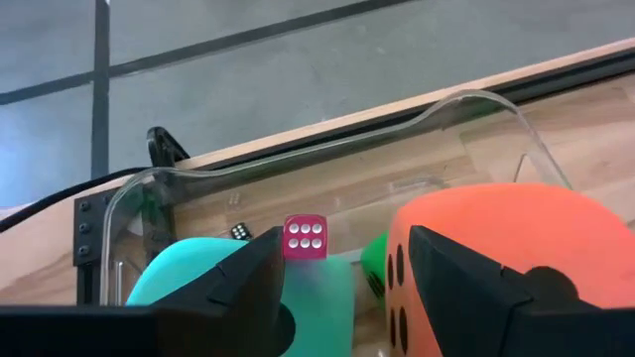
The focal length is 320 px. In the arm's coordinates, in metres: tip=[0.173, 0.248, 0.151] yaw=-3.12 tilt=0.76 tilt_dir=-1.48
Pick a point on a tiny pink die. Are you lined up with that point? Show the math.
Tiny pink die: at (305, 238)
Spot straight below the gripper: (348, 284)
Offset right in the picture ≈ -0.014 m
Offset up in the picture ≈ -0.003 m
Picture right, in the arm's axes = (cos(yaw), sin(yaw)) = (cos(-3.12), sin(-3.12)) = (-1.000, -0.022)
Picture up, in the arm's axes = (-sin(yaw), cos(yaw)) = (0.022, -1.000)
Move = offset right · picture right + offset up · picture up = -0.014 · (-1.000, -0.022) + (-0.003) · (0.022, -1.000) = (0.014, 0.003) m
New position = tip + move = (0.173, 0.248) + (0.014, 0.003) = (0.187, 0.251) m
Distance to move = √(0.014² + 0.003²) = 0.014 m
Lined up (within 0.02 m)? 0.014 < 0.02, so yes
